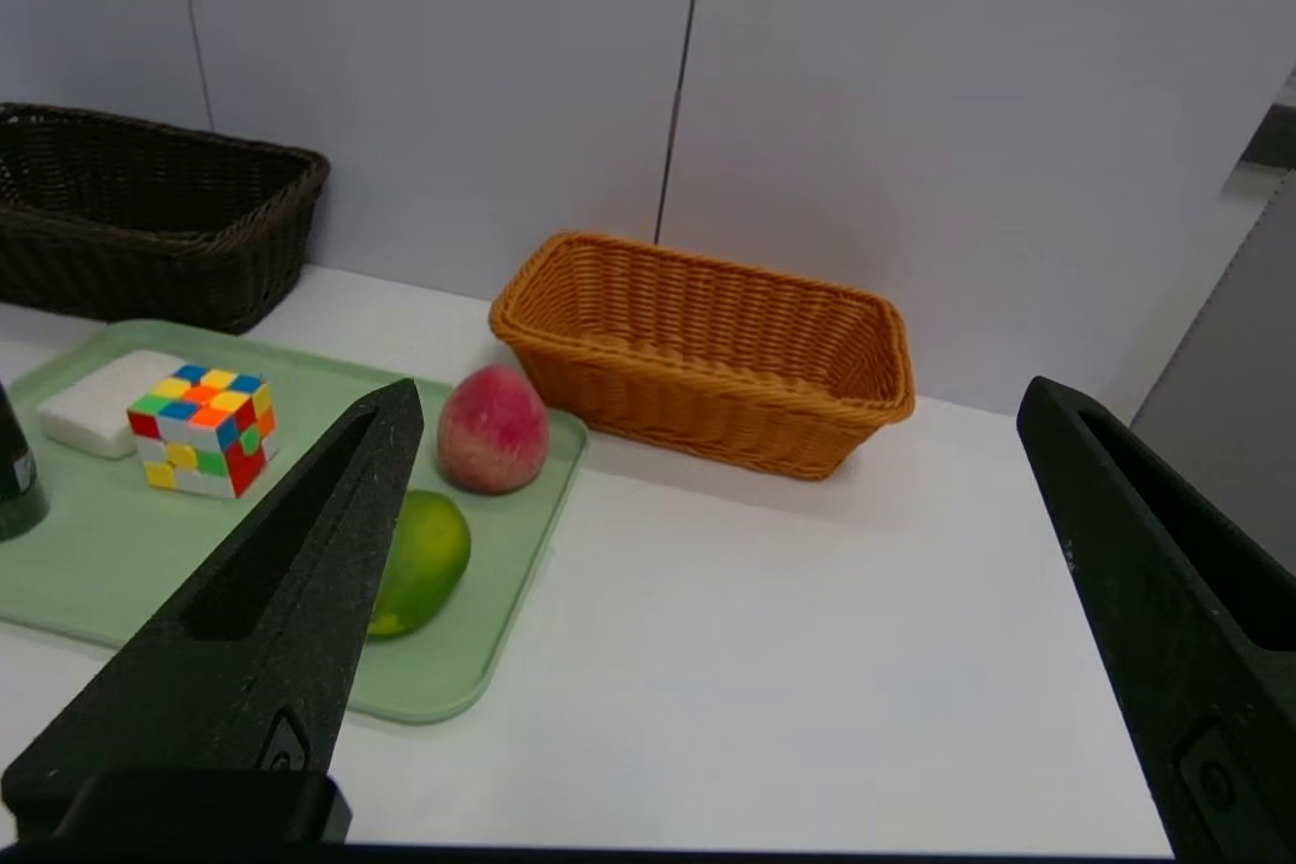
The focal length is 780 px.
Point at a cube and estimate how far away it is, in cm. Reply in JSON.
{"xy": [204, 415], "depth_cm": 44.2}
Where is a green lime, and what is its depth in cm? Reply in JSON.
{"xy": [429, 553], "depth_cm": 38.6}
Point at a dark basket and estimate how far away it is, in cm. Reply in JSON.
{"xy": [28, 220], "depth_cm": 51.8}
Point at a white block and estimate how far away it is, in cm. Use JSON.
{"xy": [82, 415], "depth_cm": 47.2}
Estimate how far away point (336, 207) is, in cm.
69.6
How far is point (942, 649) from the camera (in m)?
0.456
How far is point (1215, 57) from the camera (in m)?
0.508
